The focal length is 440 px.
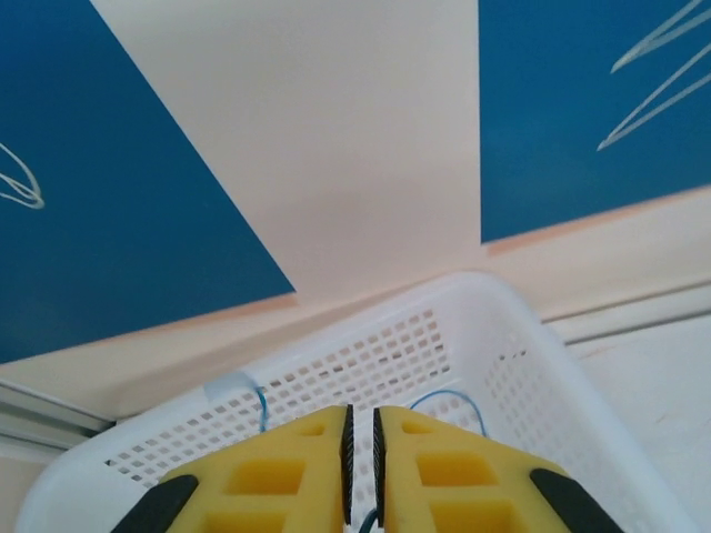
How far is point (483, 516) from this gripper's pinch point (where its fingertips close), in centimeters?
3.7

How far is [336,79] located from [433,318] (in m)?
0.18

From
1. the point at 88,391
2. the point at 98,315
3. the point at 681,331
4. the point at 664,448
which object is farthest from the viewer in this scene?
the point at 88,391

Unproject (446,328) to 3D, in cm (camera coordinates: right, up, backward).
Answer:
(6.4, -4.4, -31.1)

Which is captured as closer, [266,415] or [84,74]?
[84,74]

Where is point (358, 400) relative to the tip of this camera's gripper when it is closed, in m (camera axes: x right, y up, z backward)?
(0.000, -0.069, -0.243)

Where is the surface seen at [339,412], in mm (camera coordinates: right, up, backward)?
(-3, -29, -85)

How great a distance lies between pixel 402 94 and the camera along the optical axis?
0.585ft

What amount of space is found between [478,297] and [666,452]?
0.567 ft

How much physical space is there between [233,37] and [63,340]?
0.25 metres

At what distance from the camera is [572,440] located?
0.806 feet

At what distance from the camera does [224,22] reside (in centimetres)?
14.6

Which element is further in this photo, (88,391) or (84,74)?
(88,391)

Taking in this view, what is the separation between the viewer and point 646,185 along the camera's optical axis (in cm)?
24.9

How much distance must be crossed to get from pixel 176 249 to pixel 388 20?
15.8 centimetres

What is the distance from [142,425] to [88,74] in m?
0.23

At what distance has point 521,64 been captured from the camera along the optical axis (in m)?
0.17

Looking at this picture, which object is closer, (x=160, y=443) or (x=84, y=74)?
(x=84, y=74)

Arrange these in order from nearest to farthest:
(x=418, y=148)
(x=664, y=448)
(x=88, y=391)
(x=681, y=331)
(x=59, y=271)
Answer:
(x=418, y=148), (x=59, y=271), (x=664, y=448), (x=681, y=331), (x=88, y=391)

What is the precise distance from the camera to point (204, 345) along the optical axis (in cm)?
32.9

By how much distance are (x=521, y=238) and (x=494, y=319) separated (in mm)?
54

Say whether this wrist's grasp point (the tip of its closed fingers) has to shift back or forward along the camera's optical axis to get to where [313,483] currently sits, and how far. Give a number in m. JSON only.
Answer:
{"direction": "back", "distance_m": 0.031}

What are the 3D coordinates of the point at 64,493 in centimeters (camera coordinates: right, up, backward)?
(-18.8, -14.7, -27.9)

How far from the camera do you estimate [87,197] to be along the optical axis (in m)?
0.20

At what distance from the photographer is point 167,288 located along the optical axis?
0.27m

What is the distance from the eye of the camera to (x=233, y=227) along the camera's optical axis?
0.23 meters

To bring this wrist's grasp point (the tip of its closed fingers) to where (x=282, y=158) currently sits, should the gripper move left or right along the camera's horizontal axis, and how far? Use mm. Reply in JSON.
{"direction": "left", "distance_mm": 35}
